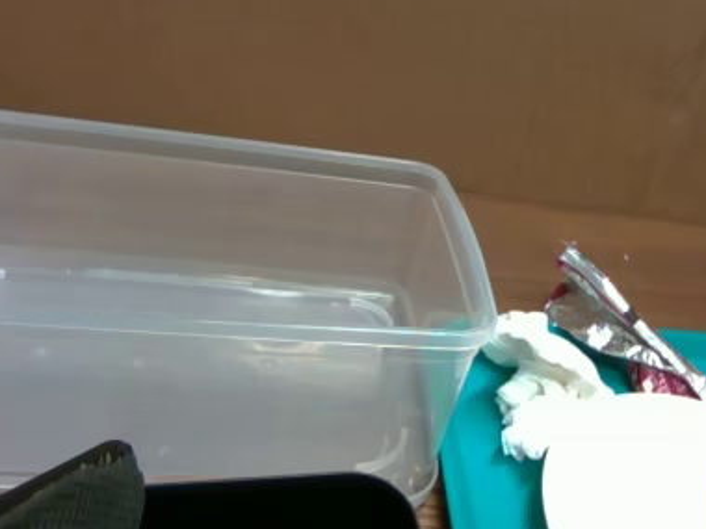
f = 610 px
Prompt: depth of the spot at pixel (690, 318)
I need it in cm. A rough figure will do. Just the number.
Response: 46

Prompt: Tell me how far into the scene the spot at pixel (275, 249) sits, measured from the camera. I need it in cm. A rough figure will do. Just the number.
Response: 42

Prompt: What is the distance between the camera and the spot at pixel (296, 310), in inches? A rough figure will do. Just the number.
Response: 16

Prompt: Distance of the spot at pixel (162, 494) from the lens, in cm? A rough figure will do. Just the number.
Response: 24

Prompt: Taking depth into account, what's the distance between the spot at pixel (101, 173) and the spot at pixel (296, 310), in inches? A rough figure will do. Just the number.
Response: 6

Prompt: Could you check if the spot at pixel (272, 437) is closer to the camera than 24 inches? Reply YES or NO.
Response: YES.

